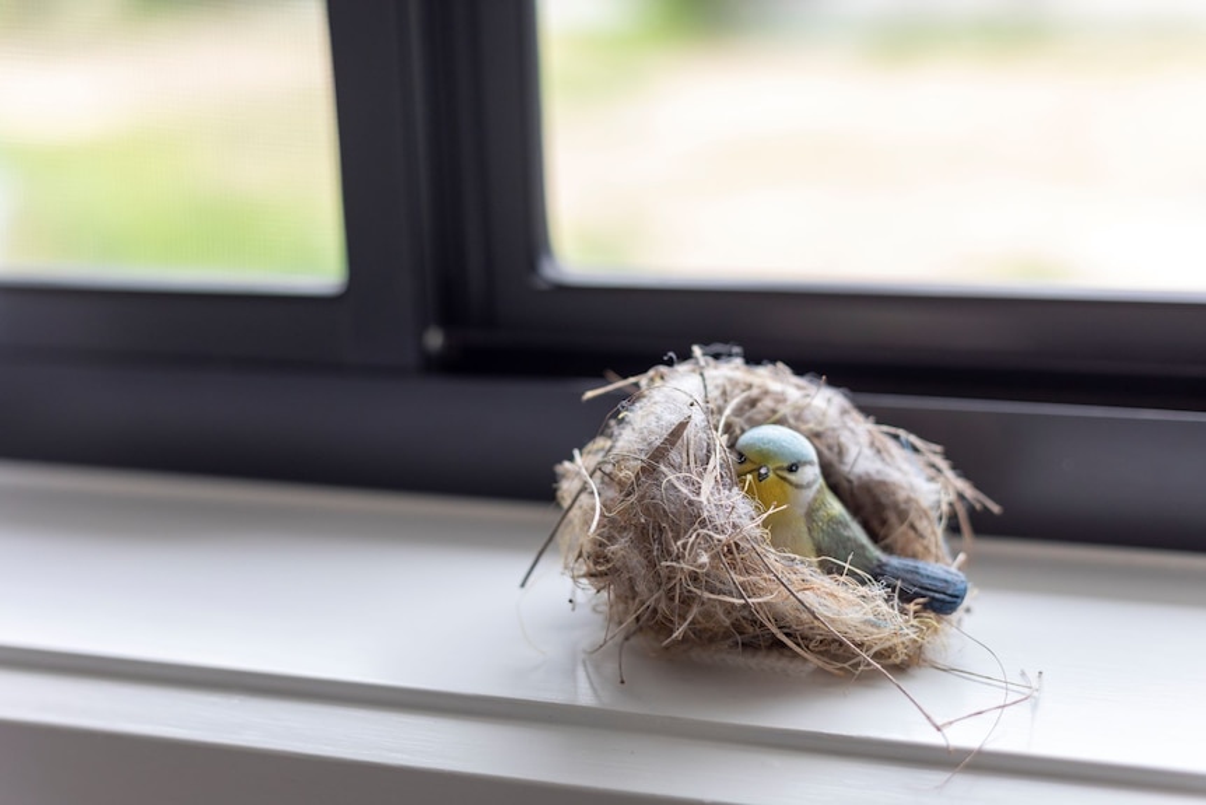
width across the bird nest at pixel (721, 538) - 8.3 centimeters
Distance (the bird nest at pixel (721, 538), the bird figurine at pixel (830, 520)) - 3.5 centimeters
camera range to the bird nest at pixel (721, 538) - 33.2 centimeters
